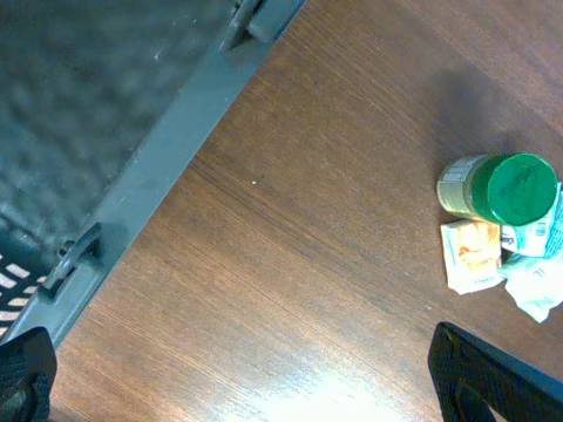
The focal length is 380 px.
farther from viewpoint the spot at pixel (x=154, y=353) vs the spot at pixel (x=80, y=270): The spot at pixel (x=154, y=353).
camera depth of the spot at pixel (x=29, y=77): 13in.
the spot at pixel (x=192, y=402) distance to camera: 17in.
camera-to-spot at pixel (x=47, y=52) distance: 13in.
